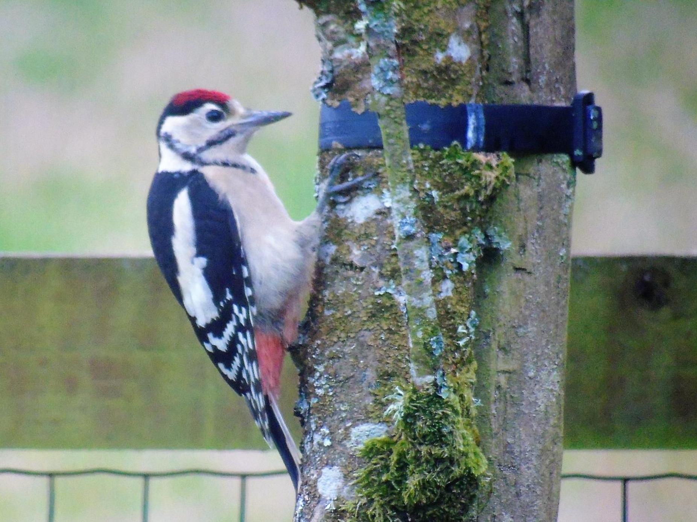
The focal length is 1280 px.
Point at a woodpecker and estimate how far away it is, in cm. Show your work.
Location: (233, 248)
Opposite edges: (197, 89), (295, 484)
Size in the image = sqrt((295 - 197)^2 + (484 - 89)^2) = 407 px
Real size ≈ 22.7 cm
Distance = focal length * real size / size in the image = 1280 * 22.7 / 407 = 71.4 cm
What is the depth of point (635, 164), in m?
0.903
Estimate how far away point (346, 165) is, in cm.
54.5
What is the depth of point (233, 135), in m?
0.755
